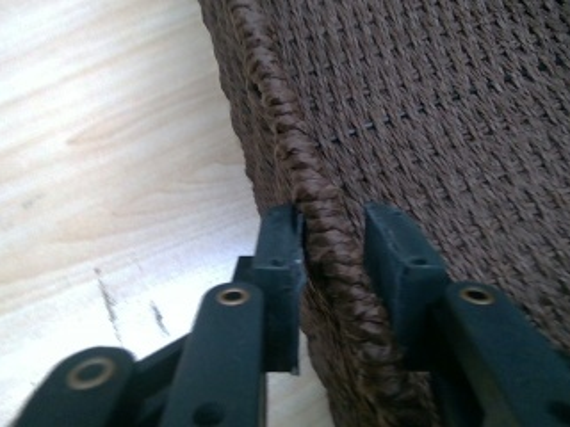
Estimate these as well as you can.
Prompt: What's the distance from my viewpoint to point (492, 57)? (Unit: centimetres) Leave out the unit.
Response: 23.4

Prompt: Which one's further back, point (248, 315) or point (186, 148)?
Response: point (186, 148)

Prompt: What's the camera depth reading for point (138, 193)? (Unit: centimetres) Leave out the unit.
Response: 21.6

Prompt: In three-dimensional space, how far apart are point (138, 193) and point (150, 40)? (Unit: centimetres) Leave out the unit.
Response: 10.9

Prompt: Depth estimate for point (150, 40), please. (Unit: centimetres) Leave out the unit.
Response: 25.3

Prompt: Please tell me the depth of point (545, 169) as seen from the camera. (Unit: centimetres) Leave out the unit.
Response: 20.9

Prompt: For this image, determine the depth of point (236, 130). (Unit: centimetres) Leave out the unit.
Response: 22.2

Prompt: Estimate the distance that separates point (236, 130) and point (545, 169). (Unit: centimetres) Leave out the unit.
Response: 17.4

